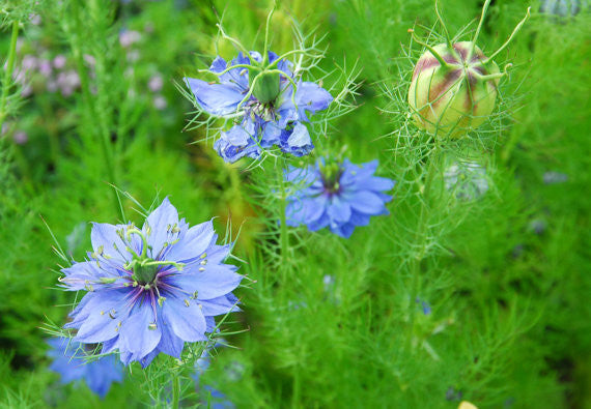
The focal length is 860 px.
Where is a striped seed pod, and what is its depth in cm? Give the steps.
Position in the image: (453, 89)
Endpoints: (428, 132), (477, 47)
Apparent size = √((477 − 428)² + (132 − 47)²) = 98 px
Actual size ≈ 2.3 cm
Distance = focal length × actual size / apparent size = 860 × 2.3 / 98 = 20.2 cm
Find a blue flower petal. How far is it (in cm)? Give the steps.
Position in the image: (207, 281)
Endpoints: (171, 283), (241, 280)
Apparent size = √((241 − 171)² + (283 − 280)²) = 70 px
Actual size ≈ 1.6 cm
Distance = focal length × actual size / apparent size = 860 × 1.6 / 70 = 19.7 cm
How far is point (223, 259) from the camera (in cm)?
20.8
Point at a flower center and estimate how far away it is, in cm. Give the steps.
Position in the image: (145, 263)
Endpoints: (128, 228), (157, 289)
Apparent size = √((157 − 128)² + (289 − 228)²) = 68 px
Actual size ≈ 1.6 cm
Distance = focal length × actual size / apparent size = 860 × 1.6 / 68 = 20.2 cm
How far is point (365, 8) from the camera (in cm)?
31.6
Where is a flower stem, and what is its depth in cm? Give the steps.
Position in the image: (422, 239)
Endpoints: (410, 341), (434, 146)
Apparent size = √((434 − 410)² + (341 − 146)²) = 196 px
Actual size ≈ 6.0 cm
Distance = focal length × actual size / apparent size = 860 × 6.0 / 196 = 26.3 cm
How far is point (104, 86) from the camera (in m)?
0.352
